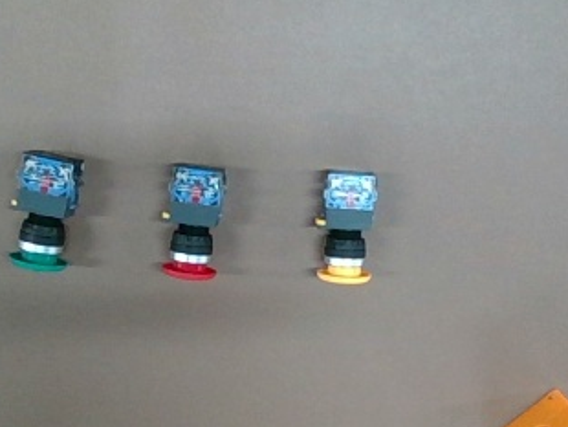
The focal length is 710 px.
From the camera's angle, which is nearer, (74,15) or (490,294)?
(74,15)

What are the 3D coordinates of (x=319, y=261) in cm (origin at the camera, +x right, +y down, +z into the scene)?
(2.7, 3.5, 51.9)

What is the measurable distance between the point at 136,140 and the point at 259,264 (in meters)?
0.121

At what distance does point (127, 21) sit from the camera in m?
0.491

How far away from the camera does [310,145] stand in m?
0.504

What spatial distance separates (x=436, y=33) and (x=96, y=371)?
346mm

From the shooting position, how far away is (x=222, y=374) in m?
0.535

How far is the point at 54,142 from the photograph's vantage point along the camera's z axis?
505 millimetres

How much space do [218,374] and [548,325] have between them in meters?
0.256

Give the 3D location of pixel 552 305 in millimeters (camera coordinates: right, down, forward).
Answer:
(206, 70, 525)

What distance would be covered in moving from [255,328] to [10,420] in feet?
0.656

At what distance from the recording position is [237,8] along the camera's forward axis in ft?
1.601

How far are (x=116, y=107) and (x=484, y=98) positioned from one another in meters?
0.254

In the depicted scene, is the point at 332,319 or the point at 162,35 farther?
the point at 332,319

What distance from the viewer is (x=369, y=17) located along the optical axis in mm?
488

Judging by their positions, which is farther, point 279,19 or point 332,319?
point 332,319

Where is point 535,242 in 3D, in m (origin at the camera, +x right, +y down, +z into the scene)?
(0.188, 0.022, 0.516)

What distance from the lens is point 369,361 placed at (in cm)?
53.3

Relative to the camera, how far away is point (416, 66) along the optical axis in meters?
0.494

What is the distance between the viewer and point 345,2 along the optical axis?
48.7 centimetres

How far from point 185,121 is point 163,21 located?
0.066m
